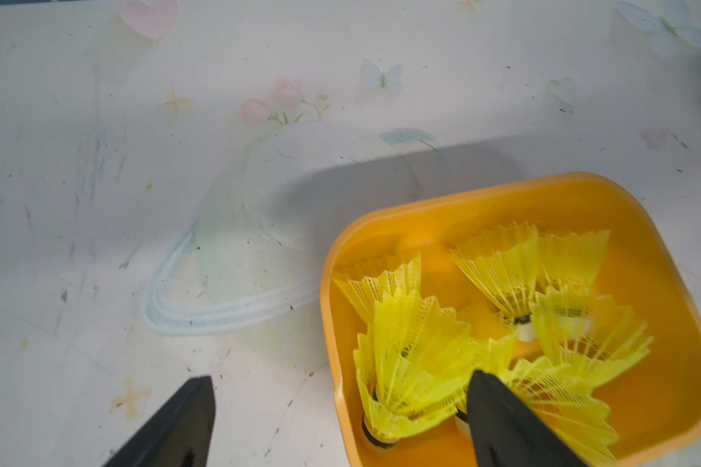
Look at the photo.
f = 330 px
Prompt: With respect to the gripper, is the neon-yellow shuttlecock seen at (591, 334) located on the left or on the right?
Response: right

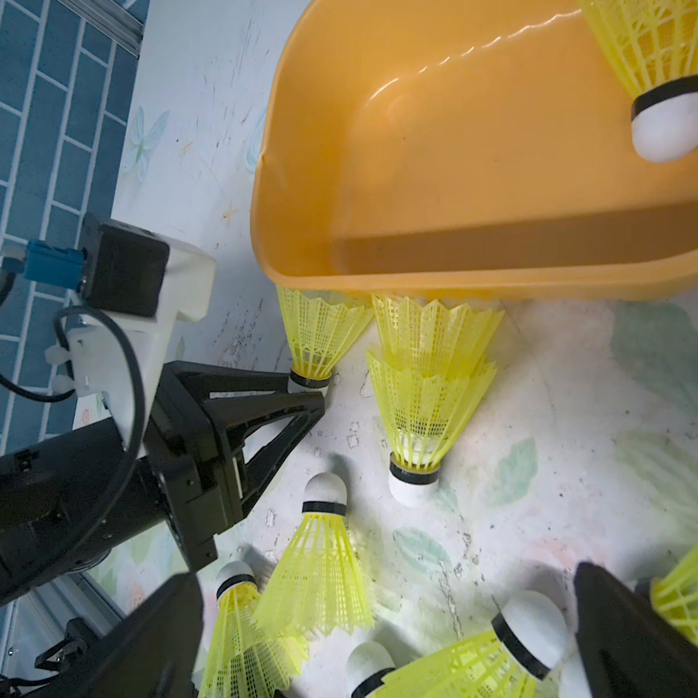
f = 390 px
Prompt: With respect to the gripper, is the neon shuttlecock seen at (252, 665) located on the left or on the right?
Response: left

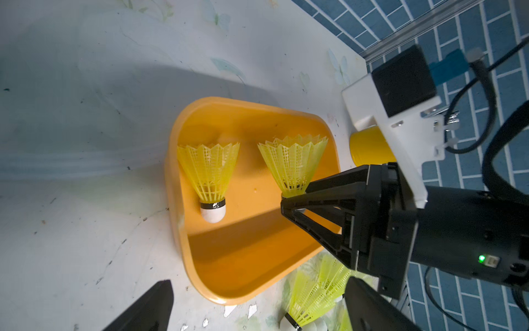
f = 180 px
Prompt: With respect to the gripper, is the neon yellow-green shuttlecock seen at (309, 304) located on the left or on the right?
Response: right

